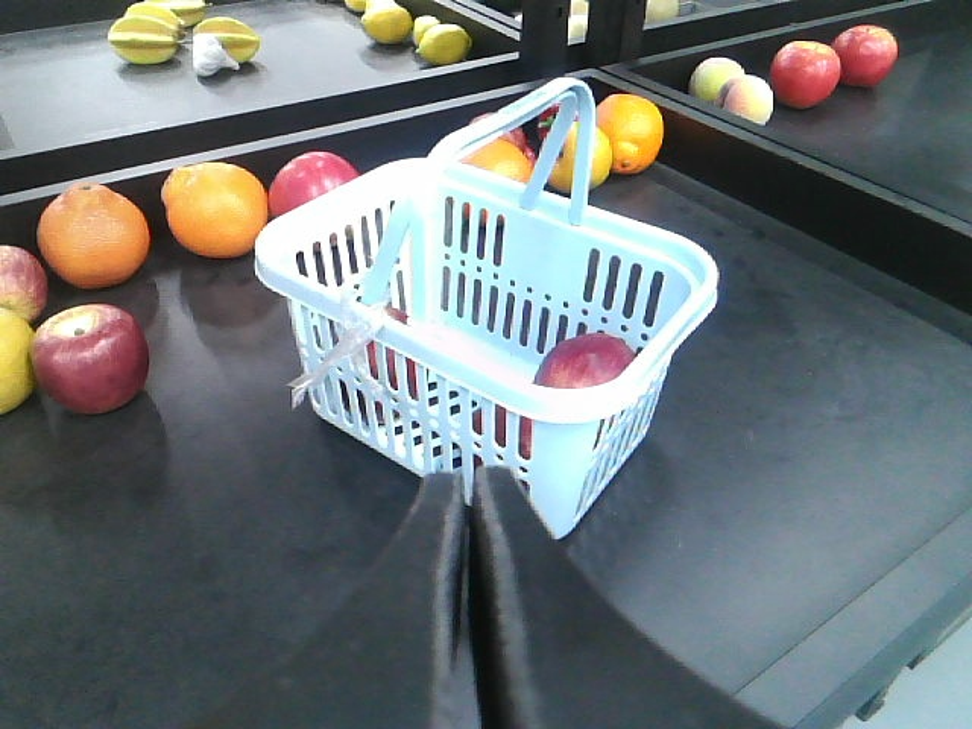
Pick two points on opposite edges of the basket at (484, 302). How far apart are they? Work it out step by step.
Real span ≈ 28.8 cm
Edges: (386, 165), (611, 478)
Span in the image = √((611 − 386)² + (478 − 165)²) = 385 px
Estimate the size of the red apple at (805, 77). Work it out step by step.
Real span ≈ 9.4 cm
Edges: (805, 41), (805, 108)
Span in the image = 108 − 41 = 67 px
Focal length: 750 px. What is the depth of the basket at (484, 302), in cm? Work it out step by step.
Distance = focal length × real span ÷ span in the image = 750 × 28.8 ÷ 385 = 56.1 cm
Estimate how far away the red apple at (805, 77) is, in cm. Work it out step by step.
Distance = focal length × real span ÷ span in the image = 750 × 9.4 ÷ 67 = 105.2 cm
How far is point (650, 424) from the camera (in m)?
0.580
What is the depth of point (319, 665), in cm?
6.6
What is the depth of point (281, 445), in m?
0.557
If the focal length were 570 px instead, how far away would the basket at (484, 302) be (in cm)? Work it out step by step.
Distance = focal length × real span ÷ span in the image = 570 × 28.8 ÷ 385 = 42.6 cm
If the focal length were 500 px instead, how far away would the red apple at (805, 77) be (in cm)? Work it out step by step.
Distance = focal length × real span ÷ span in the image = 500 × 9.4 ÷ 67 = 70.1 cm
